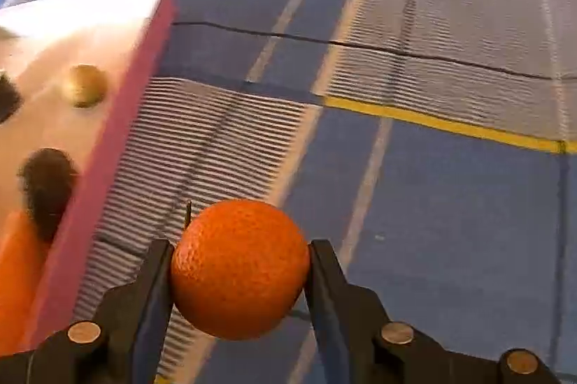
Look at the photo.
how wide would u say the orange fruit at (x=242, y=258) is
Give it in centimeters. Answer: My estimate is 3.3 centimeters.
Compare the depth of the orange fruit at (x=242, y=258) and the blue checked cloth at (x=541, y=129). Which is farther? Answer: The blue checked cloth is the farther one.
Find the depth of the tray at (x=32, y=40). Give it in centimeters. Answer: I'd say 31.7 centimeters.
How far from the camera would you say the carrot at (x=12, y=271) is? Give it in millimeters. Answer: About 157 millimeters from the camera.
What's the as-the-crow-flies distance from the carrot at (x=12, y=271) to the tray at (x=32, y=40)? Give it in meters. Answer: It comes to 0.222 meters.
